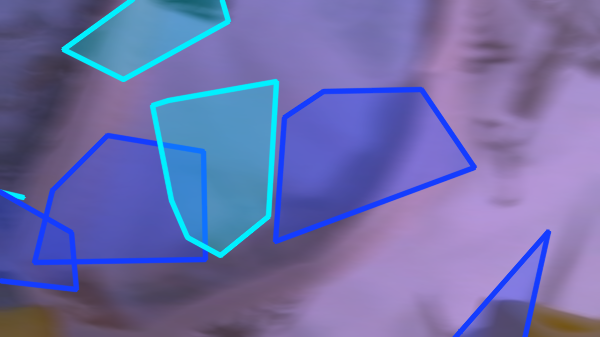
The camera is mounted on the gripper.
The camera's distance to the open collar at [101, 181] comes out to 0.123 m.
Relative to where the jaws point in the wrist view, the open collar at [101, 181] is 0.011 m up.
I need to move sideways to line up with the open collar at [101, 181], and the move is 0.041 m left.
